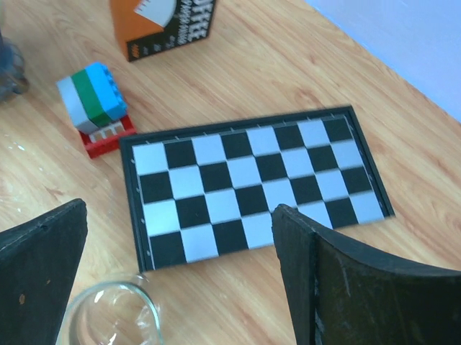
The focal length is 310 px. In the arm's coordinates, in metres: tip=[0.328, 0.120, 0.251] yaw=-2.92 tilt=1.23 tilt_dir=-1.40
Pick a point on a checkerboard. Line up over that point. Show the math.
Checkerboard: pixel (212, 174)
Spot straight below the gripper: (159, 248)
Error right in the picture ≈ 0.060 m
Error up in the picture ≈ 0.087 m
Picture right, in the arm's axes = (cos(yaw), sin(yaw)) = (cos(-2.92), sin(-2.92)) = (-0.976, -0.220)
Picture up, in the arm's axes = (-sin(yaw), cos(yaw)) = (0.220, -0.976)
Move = error right × picture right + error up × picture up = 0.060 × (-0.976, -0.220) + 0.087 × (0.220, -0.976) = (-0.039, -0.098) m
New position = tip + move = (0.328, 0.120) + (-0.039, -0.098) = (0.289, 0.022) m
Length of the move = √((-0.039)² + (-0.098)²) = 0.105 m
Already lined up (within 0.02 m)? 0.105 ≥ 0.02, so no
